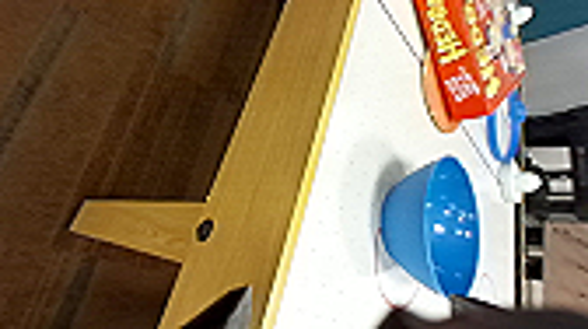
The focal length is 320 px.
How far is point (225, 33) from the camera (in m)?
1.170
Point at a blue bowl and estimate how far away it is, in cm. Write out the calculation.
Location: (414, 211)
Endpoints: (430, 166), (430, 285)
Size in pixels = 285 − 166 = 119 px
Real size ≈ 11.6 cm
Depth = focal length × real size / size in pixels = 320 × 11.6 / 119 = 31.2 cm
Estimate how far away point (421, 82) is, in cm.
48.1
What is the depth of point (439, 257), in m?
0.408
